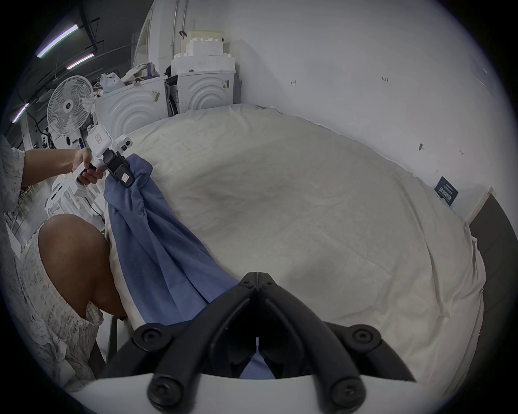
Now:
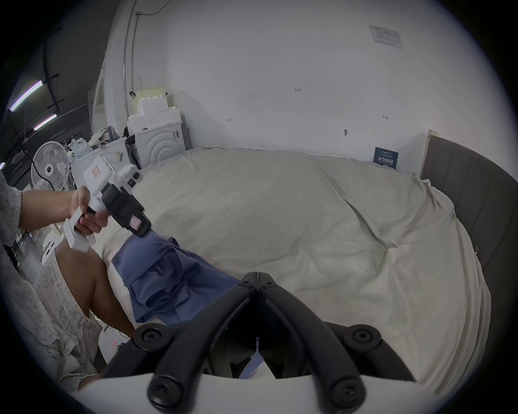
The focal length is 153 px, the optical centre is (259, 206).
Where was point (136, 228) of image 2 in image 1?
moved
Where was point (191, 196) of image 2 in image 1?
[245, 167]
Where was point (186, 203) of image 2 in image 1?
[238, 176]
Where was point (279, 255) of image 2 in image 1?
[366, 305]
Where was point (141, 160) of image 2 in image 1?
[180, 104]
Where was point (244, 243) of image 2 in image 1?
[328, 277]
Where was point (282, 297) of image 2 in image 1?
on the gripper
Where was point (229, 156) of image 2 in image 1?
[291, 124]
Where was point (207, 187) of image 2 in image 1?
[269, 161]
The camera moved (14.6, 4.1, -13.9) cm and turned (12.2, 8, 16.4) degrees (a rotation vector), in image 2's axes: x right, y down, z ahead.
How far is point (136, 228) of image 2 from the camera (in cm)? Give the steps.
Match in image 1: it moved, so can't triangulate
Depth: about 19.8 cm
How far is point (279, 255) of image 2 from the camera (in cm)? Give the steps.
Match in image 1: (366, 305)
Lens distortion: too large to triangulate
Depth: about 30.1 cm
